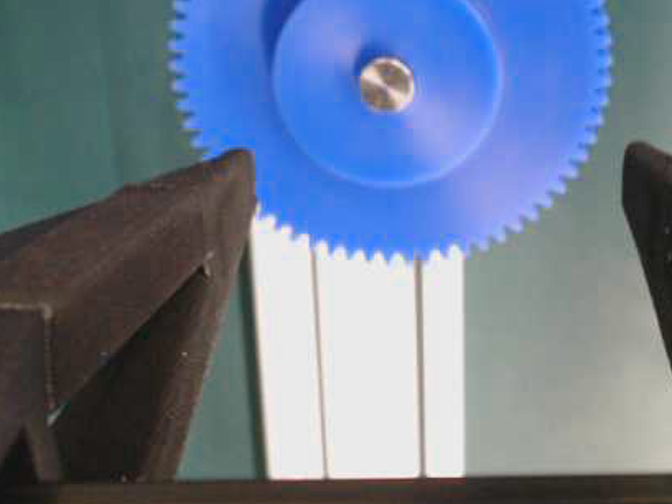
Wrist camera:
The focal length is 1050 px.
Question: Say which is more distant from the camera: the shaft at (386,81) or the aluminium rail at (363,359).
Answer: the aluminium rail

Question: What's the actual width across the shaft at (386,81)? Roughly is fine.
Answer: 1 cm

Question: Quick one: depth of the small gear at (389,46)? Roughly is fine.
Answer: 23 cm

